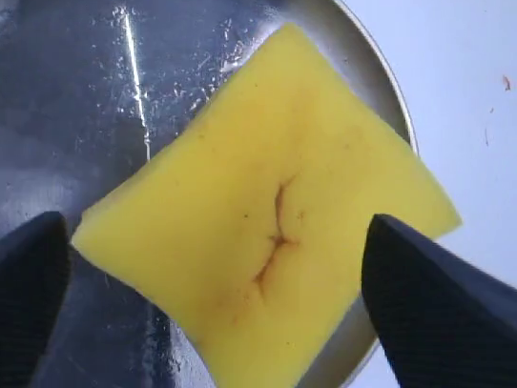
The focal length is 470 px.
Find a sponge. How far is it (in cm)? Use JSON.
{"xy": [279, 227], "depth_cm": 18.5}
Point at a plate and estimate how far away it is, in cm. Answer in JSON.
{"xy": [22, 103], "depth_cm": 23.2}
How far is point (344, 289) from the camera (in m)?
0.184
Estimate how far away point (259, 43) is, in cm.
24.3
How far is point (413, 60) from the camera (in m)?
0.255
